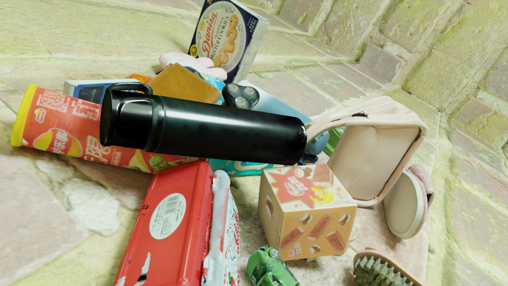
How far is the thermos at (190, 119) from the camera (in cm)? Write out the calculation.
Edges: (101, 112), (306, 142)
True size across the line of sight ≈ 25.1 cm
Apparent size = sqrt((306 - 101)^2 + (142 - 112)^2) = 207 px
Focal length ≈ 360 px
Depth = focal length * true size / apparent size = 360 * 25.1 / 207 = 43.7 cm
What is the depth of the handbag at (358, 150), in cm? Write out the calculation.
Edges: (314, 119), (381, 201)
True size across the line of sight ≈ 18.0 cm
Apparent size = sqrt((381 - 314)^2 + (201 - 119)^2) = 106 px
Depth = focal length * true size / apparent size = 360 * 18.0 / 106 = 61.1 cm
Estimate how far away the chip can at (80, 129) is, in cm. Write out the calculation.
Edges: (14, 122), (198, 159)
True size across the line of sight ≈ 23.0 cm
Apparent size = sqrt((198 - 14)^2 + (159 - 122)^2) = 188 px
Depth = focal length * true size / apparent size = 360 * 23.0 / 188 = 44.0 cm
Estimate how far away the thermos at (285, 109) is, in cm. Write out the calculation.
Edges: (238, 82), (324, 148)
True size across the line of sight ≈ 22.2 cm
Apparent size = sqrt((324 - 238)^2 + (148 - 82)^2) = 108 px
Depth = focal length * true size / apparent size = 360 * 22.2 / 108 = 74.0 cm
